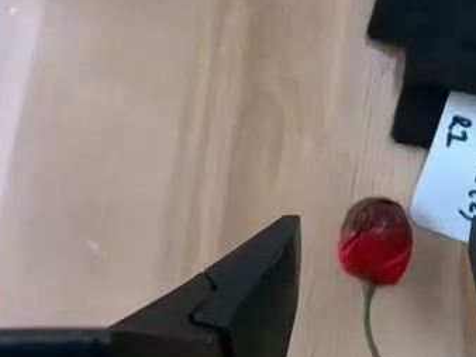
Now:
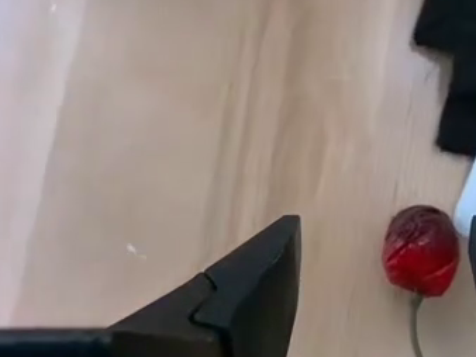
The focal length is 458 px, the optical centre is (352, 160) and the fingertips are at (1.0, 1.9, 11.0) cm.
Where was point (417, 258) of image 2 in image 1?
[370, 248]
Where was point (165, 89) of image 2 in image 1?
[124, 88]
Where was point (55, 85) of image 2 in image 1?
[15, 86]
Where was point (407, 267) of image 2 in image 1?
[360, 257]
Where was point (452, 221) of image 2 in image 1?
[407, 212]
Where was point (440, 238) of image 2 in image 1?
[393, 228]
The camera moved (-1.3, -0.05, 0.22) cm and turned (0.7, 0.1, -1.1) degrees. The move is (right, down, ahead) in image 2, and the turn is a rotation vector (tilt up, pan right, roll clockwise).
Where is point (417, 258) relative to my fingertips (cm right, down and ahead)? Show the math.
Same point in image 1: (370, 248)
Lens distortion: small
Corrected for the turn = (370, 248) rotated by (-0.7, -0.1, 1.1) degrees = (367, 254)
Parallax in x = 367 - 417 = -50 px
Pixels from centre = 367 - 352 = 15 px
Depth = (focal length · move right - pixels from centre · move ahead) / parallax = (458 · (-1.3) - 15 · 0.22) / (-50) = (-595.4 - 3.3) / (-50) = -598.7 / (-50) = 12.0 cm
Right of the camera = (x - centre x) · depth / focal length = (417 - 352) · 12.0 / 458 = 1.7 cm
Down from the camera = (y - centre y) · depth / focal length = (258 - 160) · 12.0 / 458 = 2.6 cm
Offset = (right, down, depth) - fingertips = (1.7, 2.6, 12.0) - (1.0, 1.9, 11.0) = (0.7, 0.7, 1.0) cm
Between the fingers? maybe
